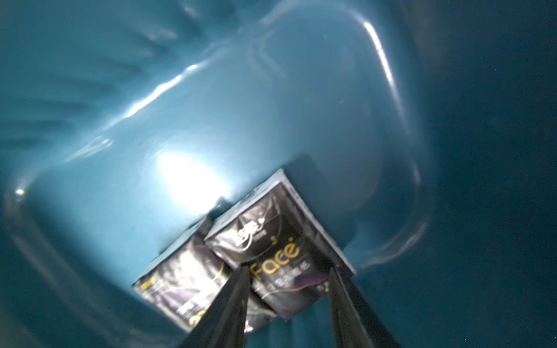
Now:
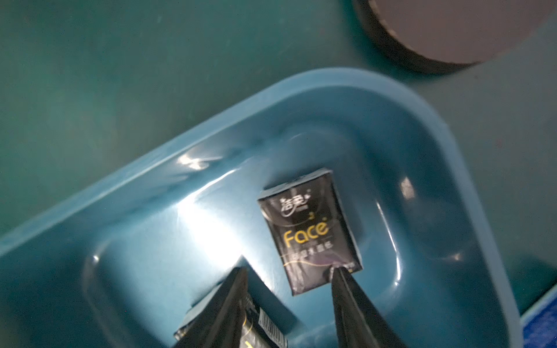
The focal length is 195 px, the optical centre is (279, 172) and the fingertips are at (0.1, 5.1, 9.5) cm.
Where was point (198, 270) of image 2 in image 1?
[162, 212]
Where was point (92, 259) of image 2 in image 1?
[14, 195]
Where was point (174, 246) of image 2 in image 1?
[127, 183]
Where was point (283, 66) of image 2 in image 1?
out of view
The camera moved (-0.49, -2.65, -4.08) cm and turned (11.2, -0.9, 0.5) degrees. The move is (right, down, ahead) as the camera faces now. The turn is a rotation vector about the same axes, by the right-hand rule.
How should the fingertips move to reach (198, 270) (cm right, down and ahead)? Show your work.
Same point in image 1: (162, 212)
Lens distortion: small
With the camera's turn undone = (162, 212) rotated by (-11.2, 0.9, -0.5) degrees = (160, 254)
Disparity in x = 160 - 198 = -38 px
Pixels from centre = 160 - 279 = -119 px
Depth = (focal length × move right - pixels from centre × move ahead) / disparity = (195 × (-0.49) - (-119) × (-4.08)) / (-38) = (-95.55 - 485.52) / (-38) = -581.07 / (-38) = 15.3 cm
Right of the camera ≈ -6.3 cm
Down from the camera ≈ 7.2 cm
From the fingertips = (right, down, depth) - fingertips = (-6.3, 7.2, 15.3) - (0.1, 5.1, 9.5) = (-6.4, 2.1, 5.8) cm
Is that point where the fingertips would close? no
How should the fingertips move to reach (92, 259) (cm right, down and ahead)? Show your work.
Same point in image 1: (14, 195)
Lens distortion: small
With the camera's turn undone = (14, 195) rotated by (-11.2, 0.9, -0.5) degrees = (12, 237)
Disparity in x = 12 - 92 = -80 px
Pixels from centre = 12 - 279 = -267 px
Depth = (focal length × move right - pixels from centre × move ahead) / disparity = (195 × (-0.49) - (-267) × (-4.08)) / (-80) = (-95.55 - 1089.36) / (-80) = -1184.91 / (-80) = 14.8 cm
Right of the camera ≈ -14.2 cm
Down from the camera ≈ 6.2 cm
From the fingertips = (right, down, depth) - fingertips = (-14.2, 6.2, 14.8) - (0.1, 5.1, 9.5) = (-14.3, 1.1, 5.3) cm
Is that point where the fingertips would close? no
